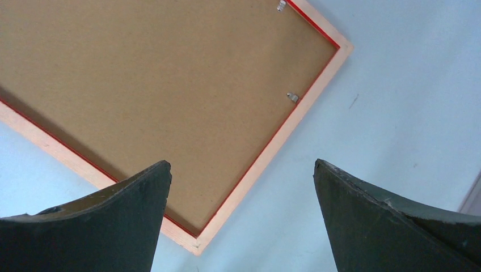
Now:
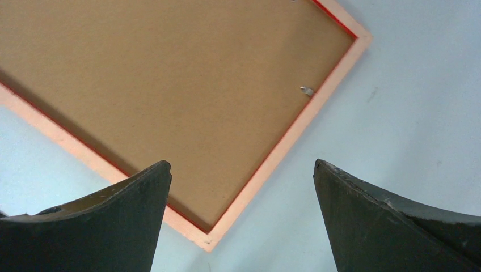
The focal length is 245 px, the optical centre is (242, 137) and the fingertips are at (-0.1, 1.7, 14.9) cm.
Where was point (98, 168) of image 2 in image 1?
[85, 174]
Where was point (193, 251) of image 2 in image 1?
[181, 255]
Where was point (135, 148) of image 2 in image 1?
[123, 154]
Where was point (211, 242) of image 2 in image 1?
[200, 245]
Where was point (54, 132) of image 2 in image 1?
[38, 137]
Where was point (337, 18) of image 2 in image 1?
[321, 28]
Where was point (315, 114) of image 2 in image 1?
[300, 119]
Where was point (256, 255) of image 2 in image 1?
[244, 258]
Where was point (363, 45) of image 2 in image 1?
[345, 55]
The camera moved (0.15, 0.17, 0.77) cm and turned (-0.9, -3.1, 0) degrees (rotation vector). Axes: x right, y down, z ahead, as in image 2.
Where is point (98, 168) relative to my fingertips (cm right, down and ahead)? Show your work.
Match in image 1: (85, 174)
Lens distortion: small
Without the rotation = (85, 174) rotated by (0.9, 3.1, 0) degrees = (103, 169)
Disparity in x = 103 - 98 = 5 px, too small to triangulate
Depth ≈ 27.9 cm
Right of the camera ≈ -16.6 cm
Down from the camera ≈ 3.6 cm
Offset = (right, down, depth) - fingertips = (-16.6, 3.6, 27.9) - (-0.1, 1.7, 14.9) = (-16.5, 1.9, 13.0) cm
Between the fingers? no
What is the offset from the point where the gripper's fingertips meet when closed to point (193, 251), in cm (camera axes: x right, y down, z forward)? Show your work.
Match in image 1: (181, 255)
Lens distortion: small
Without the rotation = (181, 255) rotated by (0.9, 3.1, 0) degrees = (195, 249)
Disparity in x = 195 - 193 = 2 px, too small to triangulate
Depth ≈ 29.5 cm
Right of the camera ≈ -6.0 cm
Down from the camera ≈ 13.9 cm
Offset = (right, down, depth) - fingertips = (-6.0, 13.9, 29.5) - (-0.1, 1.7, 14.9) = (-5.9, 12.2, 14.6) cm
Between the fingers? no
